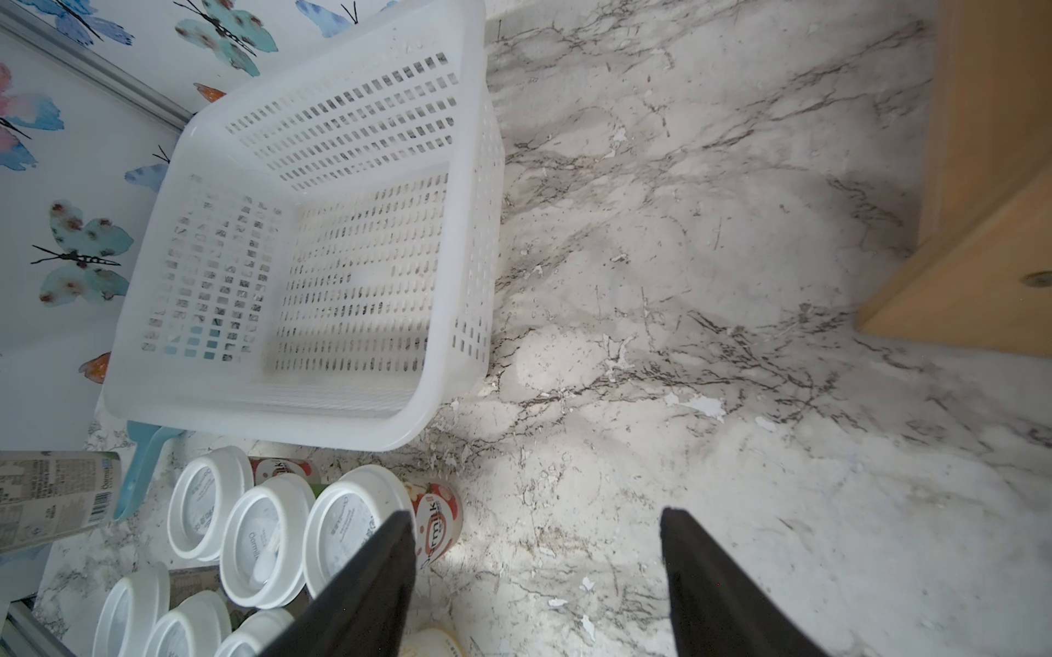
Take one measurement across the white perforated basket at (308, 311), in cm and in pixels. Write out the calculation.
True span ≈ 26.1 cm
Edges: (290, 441), (325, 51)
Span in the image = √((325 - 290)² + (441 - 51)²) = 392 px
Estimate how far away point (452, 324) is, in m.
0.179
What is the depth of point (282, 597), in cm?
21.9
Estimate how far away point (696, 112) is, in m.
0.253
